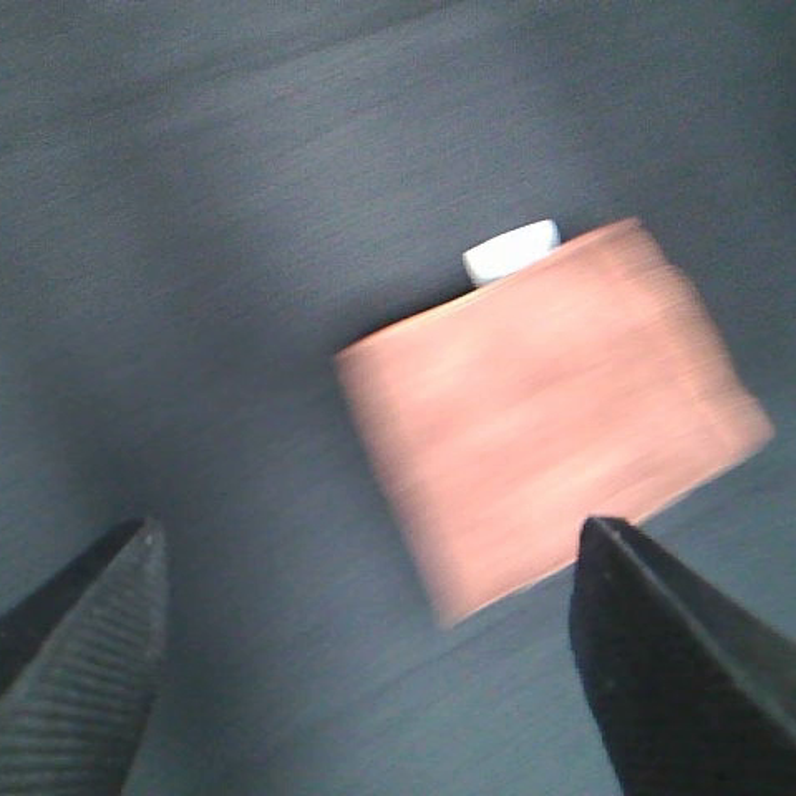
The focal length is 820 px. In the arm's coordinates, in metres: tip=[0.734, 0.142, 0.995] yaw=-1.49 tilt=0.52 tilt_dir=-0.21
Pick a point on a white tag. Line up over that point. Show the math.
White tag: at (518, 247)
Where the gripper would land: (263, 506)
Error right in the picture ≈ 0.126 m
Error up in the picture ≈ 0.132 m
Picture right, in the arm's axes = (cos(yaw), sin(yaw)) = (cos(-1.49), sin(-1.49)) = (0.081, -0.997)
Picture up, in the arm's axes = (-sin(yaw), cos(yaw)) = (0.997, 0.081)
Move = error right · picture right + error up · picture up = 0.126 · (0.081, -0.997) + 0.132 · (0.997, 0.081) = (0.142, -0.115) m
New position = tip + move = (0.734, 0.142) + (0.142, -0.115) = (0.876, 0.027) m
Length of the move = √(0.142² + (-0.115)²) = 0.183 m
Lined up to begin with (within 0.02 m)? 0.183 ≥ 0.02, so no
